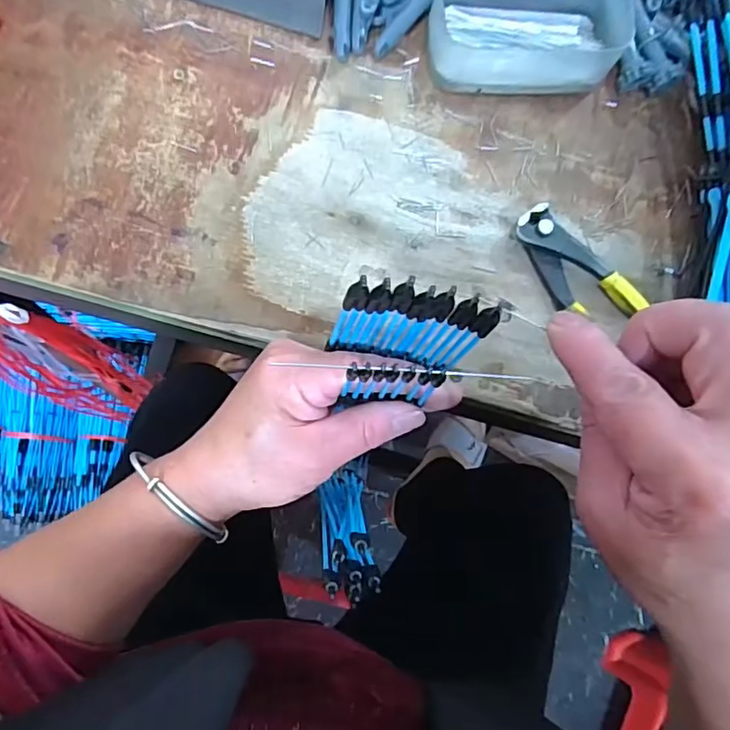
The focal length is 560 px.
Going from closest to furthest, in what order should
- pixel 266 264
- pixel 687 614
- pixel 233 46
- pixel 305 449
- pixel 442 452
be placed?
pixel 687 614 → pixel 305 449 → pixel 266 264 → pixel 233 46 → pixel 442 452

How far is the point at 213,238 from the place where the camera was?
34.1cm

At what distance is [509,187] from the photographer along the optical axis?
379 mm

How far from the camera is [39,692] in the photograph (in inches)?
9.03

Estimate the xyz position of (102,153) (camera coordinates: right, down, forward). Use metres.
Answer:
(-0.158, -0.124, 0.344)

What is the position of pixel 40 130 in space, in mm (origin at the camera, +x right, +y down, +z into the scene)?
(-194, -137, 342)

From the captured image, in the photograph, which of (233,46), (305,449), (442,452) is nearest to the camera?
(305,449)

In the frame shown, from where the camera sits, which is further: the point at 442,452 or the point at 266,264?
the point at 442,452

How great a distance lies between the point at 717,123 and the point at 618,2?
102 mm

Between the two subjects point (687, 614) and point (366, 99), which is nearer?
point (687, 614)

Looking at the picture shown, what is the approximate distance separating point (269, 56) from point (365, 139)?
3.17 inches

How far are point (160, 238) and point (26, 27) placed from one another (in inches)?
6.19

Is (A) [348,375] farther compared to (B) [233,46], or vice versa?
(B) [233,46]

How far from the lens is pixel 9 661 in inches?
8.72

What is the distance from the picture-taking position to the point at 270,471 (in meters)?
0.237

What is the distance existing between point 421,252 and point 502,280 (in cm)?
5.3

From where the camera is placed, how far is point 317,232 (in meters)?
0.352

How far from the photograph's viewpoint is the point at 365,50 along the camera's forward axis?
1.262 ft

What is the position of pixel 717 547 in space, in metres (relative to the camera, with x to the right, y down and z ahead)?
(0.100, 0.053, 0.160)

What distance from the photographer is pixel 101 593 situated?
23.7cm

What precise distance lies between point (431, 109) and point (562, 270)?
5.26 inches

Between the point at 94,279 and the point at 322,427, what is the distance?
0.581 feet

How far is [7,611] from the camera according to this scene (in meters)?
0.226
